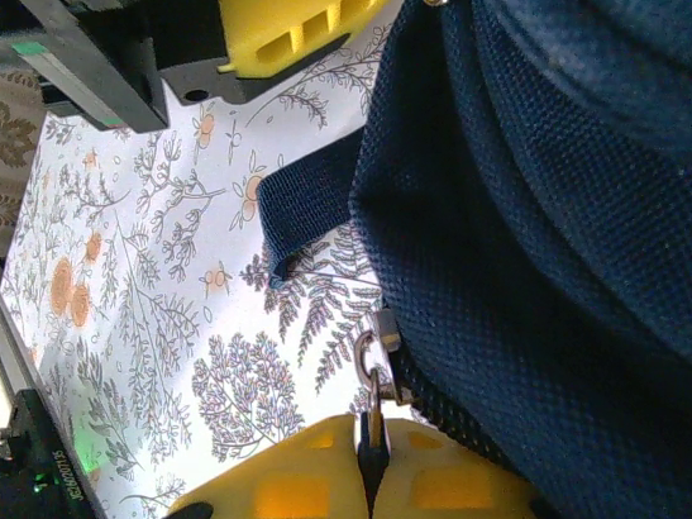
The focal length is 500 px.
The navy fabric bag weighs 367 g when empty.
**Given the loose navy strap seen at (304, 199) and point (566, 475), return the one closer to the camera.**
point (566, 475)

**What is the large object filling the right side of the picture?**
A navy blue fabric bag.

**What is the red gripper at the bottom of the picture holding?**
The gripper is yellow, not red; it's holding a zipper pull.

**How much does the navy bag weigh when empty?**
367 g

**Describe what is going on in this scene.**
A yellow gripper is holding the metal zipper pull of a navy fabric bag. The bag lies on a white surface printed with plants and orange flowers. Another black and yellow device is visible at the top left.

**What's the depth to point (96, 225) (inches)? Digits only.**
12.8

